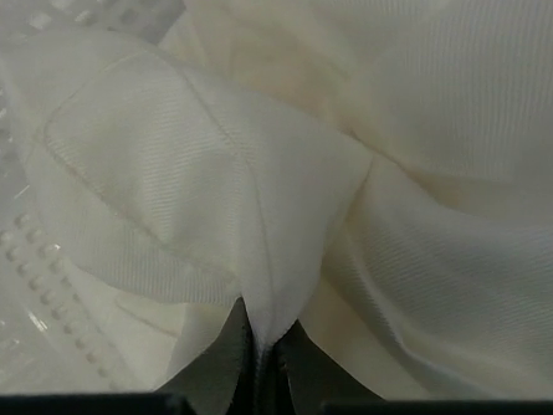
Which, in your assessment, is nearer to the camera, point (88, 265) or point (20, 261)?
point (88, 265)

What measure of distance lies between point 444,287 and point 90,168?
0.110m

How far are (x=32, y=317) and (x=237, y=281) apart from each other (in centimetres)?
15.9

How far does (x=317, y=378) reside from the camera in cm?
8.4

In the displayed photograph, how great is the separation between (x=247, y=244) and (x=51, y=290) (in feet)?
0.524

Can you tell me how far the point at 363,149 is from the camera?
0.534 feet

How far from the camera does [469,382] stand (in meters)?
0.142

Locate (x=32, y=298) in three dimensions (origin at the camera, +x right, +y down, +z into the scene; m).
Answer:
(-0.124, 0.046, 0.243)

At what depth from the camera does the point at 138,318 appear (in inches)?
9.08

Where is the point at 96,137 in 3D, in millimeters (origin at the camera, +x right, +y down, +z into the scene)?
(-52, -20, 142)

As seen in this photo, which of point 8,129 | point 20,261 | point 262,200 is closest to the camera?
point 262,200

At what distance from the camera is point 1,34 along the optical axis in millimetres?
158

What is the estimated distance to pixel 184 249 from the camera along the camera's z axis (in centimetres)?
13.8

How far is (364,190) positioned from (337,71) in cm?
4.1

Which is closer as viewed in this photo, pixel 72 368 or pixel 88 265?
pixel 88 265

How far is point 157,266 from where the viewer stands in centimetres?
14.1

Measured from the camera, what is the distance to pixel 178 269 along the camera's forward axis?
0.140 m

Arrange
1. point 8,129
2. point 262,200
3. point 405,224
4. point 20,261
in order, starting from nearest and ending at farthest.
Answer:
point 262,200, point 405,224, point 8,129, point 20,261

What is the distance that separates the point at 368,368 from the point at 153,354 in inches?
4.68

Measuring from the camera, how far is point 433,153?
150mm

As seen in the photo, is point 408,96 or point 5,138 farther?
point 5,138

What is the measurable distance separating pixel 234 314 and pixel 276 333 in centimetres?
1.9

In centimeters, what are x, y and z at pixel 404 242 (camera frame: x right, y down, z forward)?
(3.9, 1.1, 14.9)
